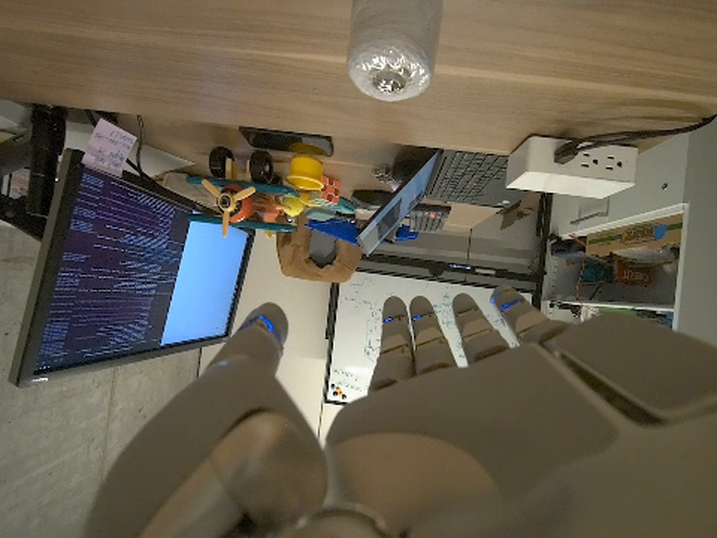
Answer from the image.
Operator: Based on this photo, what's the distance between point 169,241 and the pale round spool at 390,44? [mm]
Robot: Just about 768 mm.
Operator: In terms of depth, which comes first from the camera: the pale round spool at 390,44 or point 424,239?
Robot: It's the pale round spool at 390,44.
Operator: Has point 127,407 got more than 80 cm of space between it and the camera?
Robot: Yes
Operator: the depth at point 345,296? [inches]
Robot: Approximately 78.2 in.
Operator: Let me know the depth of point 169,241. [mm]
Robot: Its depth is about 783 mm.
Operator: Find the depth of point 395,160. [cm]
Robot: It's roughly 68.0 cm from the lens.
